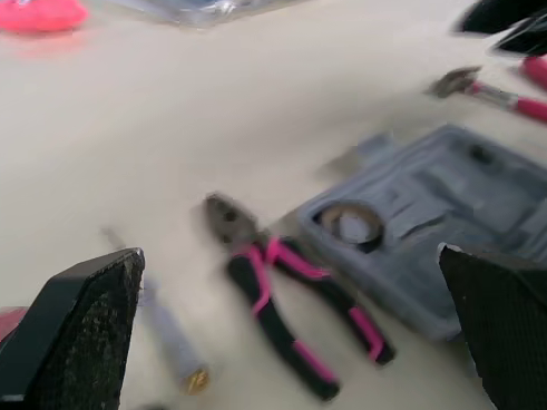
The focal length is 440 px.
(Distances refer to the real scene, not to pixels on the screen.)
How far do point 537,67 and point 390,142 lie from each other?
0.283 m

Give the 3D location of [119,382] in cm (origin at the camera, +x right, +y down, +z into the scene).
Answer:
(-3.0, 3.5, 8.3)

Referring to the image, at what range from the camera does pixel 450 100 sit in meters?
0.462

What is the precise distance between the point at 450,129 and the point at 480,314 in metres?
0.328

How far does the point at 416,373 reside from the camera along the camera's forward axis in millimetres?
216

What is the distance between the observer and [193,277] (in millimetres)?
252

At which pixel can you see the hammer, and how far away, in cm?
(530, 106), 44.9 cm

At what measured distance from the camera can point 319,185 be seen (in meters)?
0.331

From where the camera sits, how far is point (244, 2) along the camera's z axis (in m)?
0.611

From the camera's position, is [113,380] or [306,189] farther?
[306,189]

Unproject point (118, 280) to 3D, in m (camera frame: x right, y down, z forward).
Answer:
(-0.031, 0.015, 0.086)

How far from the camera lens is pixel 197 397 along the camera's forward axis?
0.199m

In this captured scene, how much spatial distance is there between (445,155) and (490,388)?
29.7 cm

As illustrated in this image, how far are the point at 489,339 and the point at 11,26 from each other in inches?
24.36

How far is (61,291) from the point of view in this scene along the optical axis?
6.9 centimetres

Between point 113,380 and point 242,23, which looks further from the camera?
point 242,23

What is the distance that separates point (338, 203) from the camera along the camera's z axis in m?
0.296
